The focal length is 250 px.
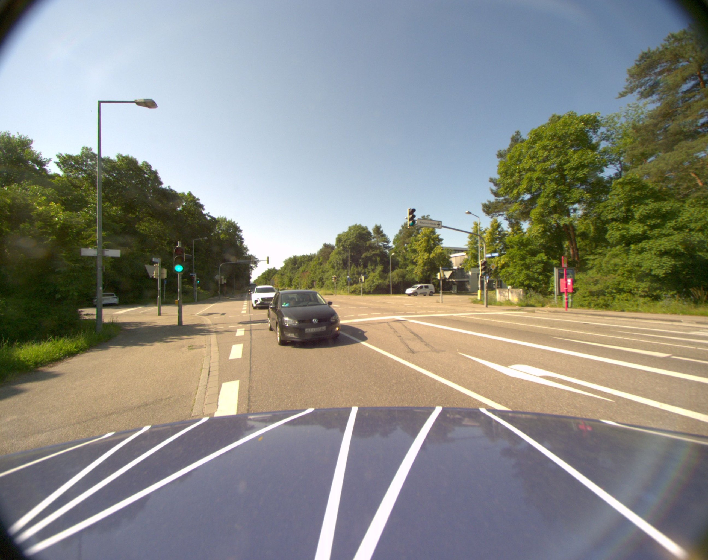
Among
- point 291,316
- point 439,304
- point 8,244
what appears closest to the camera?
point 291,316

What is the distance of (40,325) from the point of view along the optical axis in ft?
24.0

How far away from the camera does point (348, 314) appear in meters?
13.5

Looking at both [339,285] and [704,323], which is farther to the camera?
[339,285]

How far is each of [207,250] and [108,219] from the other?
23564 mm

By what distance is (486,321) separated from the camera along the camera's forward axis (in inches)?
423

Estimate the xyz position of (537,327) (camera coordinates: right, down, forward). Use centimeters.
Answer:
(686, 167, 938)

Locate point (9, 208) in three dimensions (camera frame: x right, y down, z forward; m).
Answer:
(-11.17, -2.38, 8.02)

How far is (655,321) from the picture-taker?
1015 cm

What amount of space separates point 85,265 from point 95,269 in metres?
0.45

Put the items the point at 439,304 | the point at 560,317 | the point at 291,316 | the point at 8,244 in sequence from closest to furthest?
the point at 291,316 < the point at 8,244 < the point at 560,317 < the point at 439,304

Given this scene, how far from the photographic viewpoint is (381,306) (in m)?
19.2

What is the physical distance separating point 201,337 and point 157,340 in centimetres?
129

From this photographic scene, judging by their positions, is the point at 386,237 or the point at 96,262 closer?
the point at 96,262

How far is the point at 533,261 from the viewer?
2042 centimetres

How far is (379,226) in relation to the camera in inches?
2161

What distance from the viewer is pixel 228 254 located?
61889 mm

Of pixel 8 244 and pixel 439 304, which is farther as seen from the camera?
pixel 439 304

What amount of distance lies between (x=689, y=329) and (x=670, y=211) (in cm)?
857

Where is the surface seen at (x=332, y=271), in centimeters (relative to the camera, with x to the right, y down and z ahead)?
(-529, -261, 5818)

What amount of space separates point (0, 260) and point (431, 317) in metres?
14.9

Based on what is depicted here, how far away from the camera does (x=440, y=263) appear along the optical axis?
135ft

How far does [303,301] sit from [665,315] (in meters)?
18.2
